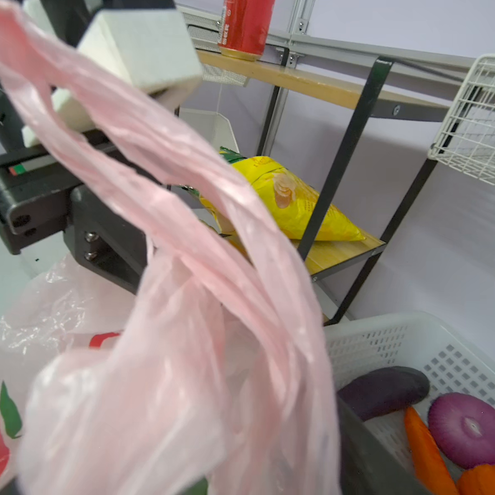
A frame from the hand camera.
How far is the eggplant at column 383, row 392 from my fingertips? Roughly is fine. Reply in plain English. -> Distance from the fingertips to the eggplant at column 383, row 392: 38 cm.
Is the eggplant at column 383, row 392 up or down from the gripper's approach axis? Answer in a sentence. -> In the gripper frame, the vertical direction toward the eggplant at column 383, row 392 is down.
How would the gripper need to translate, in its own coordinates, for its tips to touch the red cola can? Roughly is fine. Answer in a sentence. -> The move that takes the tool tip to the red cola can, in its own frame, is 5 cm right, 14 cm up and 37 cm forward.
